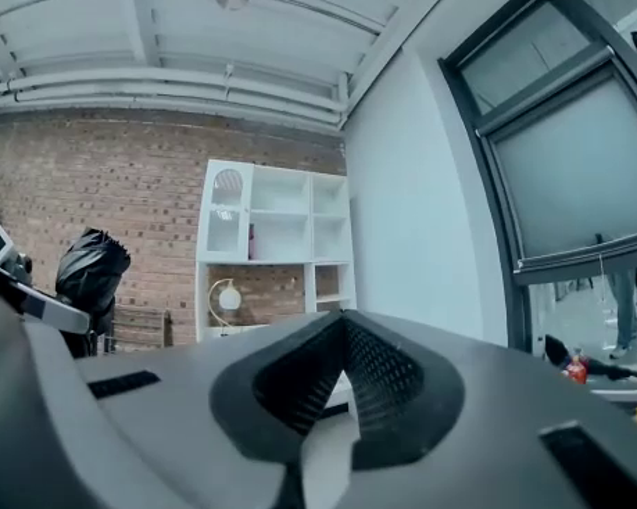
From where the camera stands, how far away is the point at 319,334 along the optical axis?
0.317 feet

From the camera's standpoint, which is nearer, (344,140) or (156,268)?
(156,268)

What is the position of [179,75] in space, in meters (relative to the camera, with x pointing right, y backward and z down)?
(-1.143, -1.118, -1.303)

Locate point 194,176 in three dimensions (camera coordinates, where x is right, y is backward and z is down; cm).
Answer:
(-103.8, -154.7, -59.7)

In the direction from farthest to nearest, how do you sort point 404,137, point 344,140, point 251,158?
point 344,140
point 251,158
point 404,137

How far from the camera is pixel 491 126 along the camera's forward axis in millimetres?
793

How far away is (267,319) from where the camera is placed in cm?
163.6

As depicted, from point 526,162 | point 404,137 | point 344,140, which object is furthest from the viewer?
point 344,140

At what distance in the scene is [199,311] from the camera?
122.9 cm

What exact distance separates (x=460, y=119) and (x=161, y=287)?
7.673 ft

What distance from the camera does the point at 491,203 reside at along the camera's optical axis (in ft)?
2.85

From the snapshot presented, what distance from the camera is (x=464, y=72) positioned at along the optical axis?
988mm

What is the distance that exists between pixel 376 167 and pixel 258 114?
1191mm

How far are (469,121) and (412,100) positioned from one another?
0.40 metres

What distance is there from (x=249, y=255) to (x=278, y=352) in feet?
4.52

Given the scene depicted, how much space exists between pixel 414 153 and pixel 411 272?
742 millimetres

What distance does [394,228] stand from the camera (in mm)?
1330

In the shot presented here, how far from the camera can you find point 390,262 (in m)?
1.38

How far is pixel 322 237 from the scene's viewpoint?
1760 millimetres

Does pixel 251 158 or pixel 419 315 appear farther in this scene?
pixel 251 158

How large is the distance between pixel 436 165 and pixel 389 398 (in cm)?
118.6

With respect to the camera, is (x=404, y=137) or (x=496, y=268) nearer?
(x=496, y=268)

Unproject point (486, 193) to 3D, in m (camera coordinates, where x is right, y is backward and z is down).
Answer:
(0.904, -0.886, -0.295)
